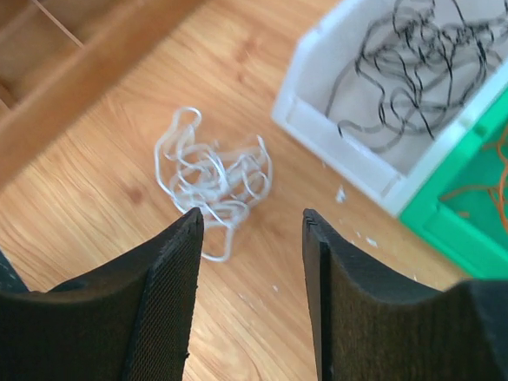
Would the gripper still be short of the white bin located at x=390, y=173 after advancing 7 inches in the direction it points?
No
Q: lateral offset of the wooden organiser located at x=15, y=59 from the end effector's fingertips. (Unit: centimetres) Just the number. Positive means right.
-24.7
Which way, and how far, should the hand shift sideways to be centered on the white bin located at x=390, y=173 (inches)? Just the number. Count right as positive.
3.4
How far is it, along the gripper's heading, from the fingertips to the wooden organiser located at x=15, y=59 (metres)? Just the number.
0.241
